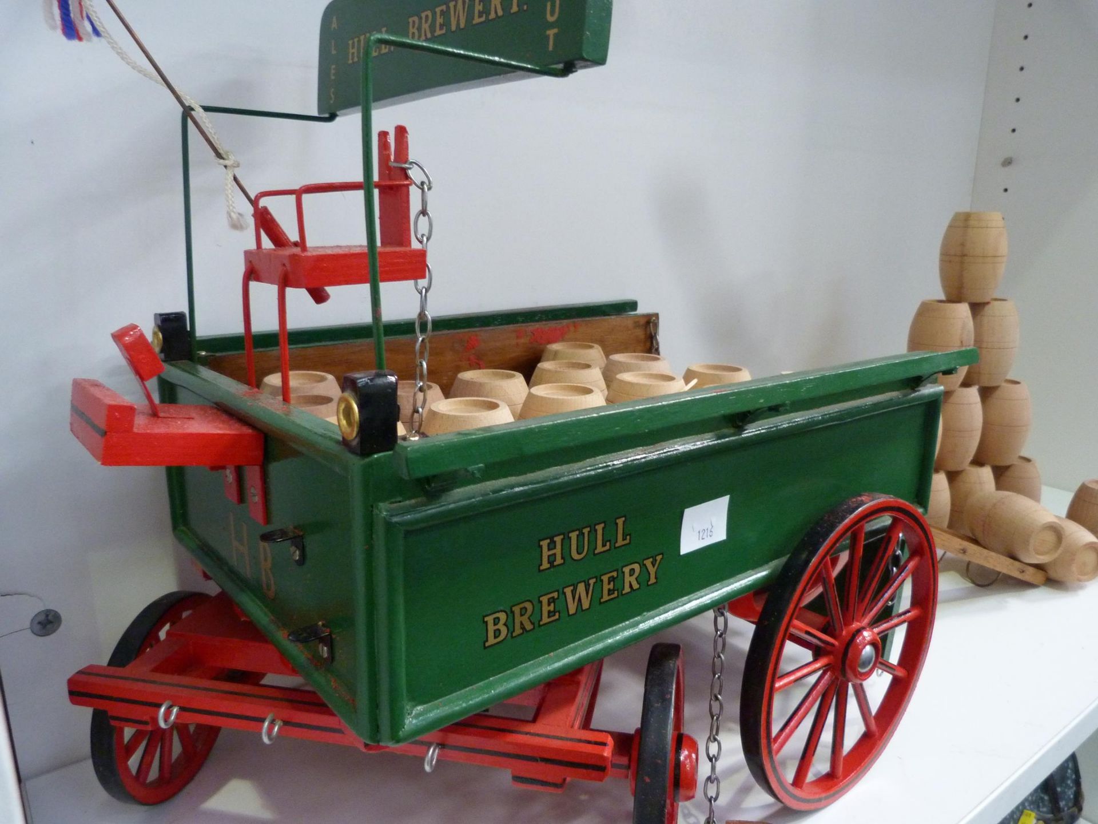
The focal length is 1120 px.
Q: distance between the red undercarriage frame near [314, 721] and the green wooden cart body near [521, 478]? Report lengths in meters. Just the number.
0.217
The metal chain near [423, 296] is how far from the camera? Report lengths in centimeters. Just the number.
60.3
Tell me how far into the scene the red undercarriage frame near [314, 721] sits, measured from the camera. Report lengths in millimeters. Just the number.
682
